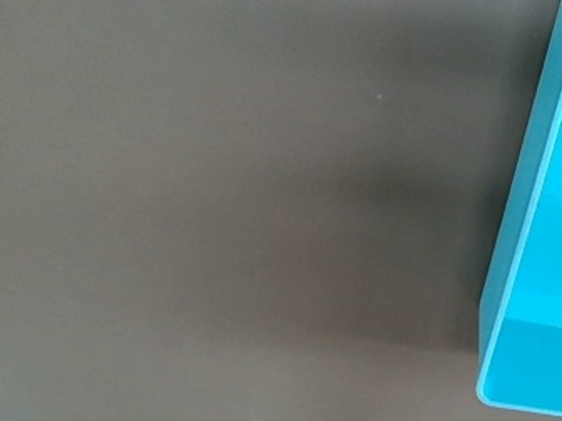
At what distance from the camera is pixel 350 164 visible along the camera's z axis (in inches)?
18.86

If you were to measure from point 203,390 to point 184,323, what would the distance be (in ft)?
0.238

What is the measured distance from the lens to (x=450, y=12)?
1.382ft

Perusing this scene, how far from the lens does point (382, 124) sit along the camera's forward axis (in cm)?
46.2

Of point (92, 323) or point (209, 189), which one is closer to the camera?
point (209, 189)

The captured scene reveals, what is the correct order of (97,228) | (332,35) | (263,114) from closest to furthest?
(332,35) → (263,114) → (97,228)

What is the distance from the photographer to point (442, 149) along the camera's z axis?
1.511 ft

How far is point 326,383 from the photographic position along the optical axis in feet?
1.861

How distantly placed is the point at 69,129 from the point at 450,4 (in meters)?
0.293

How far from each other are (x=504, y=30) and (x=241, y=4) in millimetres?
177

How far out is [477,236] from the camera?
48.3 cm

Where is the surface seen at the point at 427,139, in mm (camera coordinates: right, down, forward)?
(106, -52, 460)

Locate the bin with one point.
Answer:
[542, 209]

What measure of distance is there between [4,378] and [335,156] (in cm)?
38.2

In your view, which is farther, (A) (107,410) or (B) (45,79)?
(A) (107,410)

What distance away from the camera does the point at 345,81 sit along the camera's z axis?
0.454m

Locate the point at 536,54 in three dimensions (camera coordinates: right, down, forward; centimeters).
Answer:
(17.2, -10.6, 42.0)

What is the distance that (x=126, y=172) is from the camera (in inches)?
20.41
